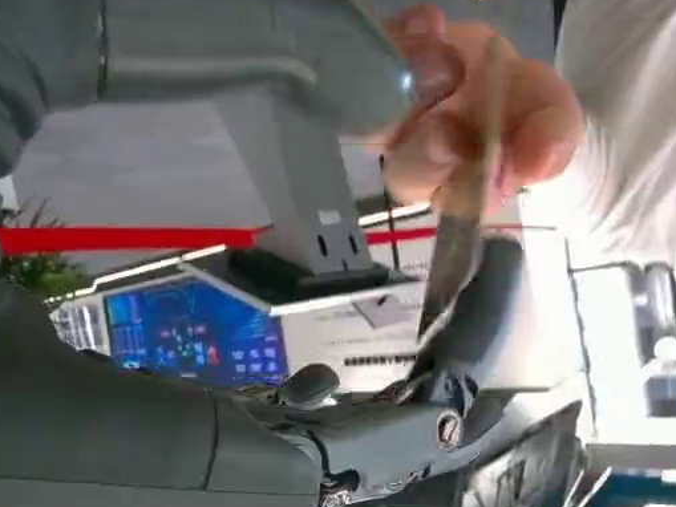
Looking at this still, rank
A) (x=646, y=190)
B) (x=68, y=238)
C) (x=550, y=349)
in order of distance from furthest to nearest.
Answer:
(x=550, y=349)
(x=68, y=238)
(x=646, y=190)

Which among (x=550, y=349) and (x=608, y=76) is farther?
(x=550, y=349)

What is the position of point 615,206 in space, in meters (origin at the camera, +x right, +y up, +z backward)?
(0.342, 0.058, -0.682)

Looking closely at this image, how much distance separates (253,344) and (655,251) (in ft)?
15.583

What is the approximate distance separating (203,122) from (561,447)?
2766 mm

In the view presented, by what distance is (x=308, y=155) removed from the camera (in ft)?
4.215

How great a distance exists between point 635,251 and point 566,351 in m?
4.330

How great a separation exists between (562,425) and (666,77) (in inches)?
122.31

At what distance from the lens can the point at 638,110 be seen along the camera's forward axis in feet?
2.185

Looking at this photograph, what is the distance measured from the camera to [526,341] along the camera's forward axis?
4.593 meters

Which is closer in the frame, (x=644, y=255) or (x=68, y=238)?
(x=644, y=255)

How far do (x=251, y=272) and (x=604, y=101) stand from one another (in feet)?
2.523

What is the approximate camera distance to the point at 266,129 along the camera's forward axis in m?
1.251

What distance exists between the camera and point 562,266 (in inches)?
193.57

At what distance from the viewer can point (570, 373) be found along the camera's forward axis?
182.38 inches

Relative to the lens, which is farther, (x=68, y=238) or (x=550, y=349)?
(x=550, y=349)

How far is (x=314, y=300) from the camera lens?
3.658 feet

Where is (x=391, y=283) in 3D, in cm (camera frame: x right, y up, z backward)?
(11.9, -6.6, -126.2)

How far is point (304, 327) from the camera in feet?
17.462

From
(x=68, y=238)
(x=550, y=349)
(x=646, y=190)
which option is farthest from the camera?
(x=550, y=349)

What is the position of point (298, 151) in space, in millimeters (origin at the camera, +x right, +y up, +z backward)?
(-83, 220, -1267)

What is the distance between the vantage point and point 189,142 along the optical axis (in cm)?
337.5

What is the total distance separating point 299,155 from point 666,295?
3.815ft
